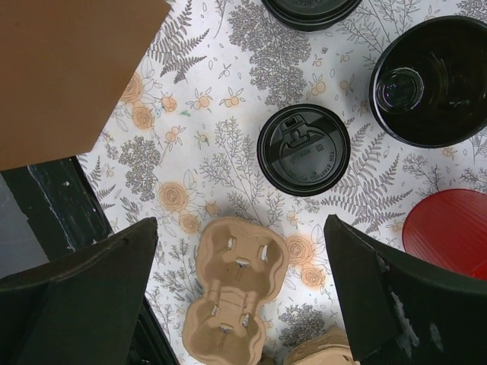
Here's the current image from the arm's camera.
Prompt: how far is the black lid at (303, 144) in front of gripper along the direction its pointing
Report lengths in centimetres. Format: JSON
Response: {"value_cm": 14.8}

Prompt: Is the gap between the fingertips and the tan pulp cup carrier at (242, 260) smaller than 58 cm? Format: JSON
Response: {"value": true}

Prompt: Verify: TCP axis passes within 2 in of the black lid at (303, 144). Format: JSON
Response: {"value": false}

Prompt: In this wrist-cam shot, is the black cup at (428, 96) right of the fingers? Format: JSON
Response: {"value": true}

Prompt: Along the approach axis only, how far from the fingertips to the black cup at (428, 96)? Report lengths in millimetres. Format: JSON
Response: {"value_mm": 170}

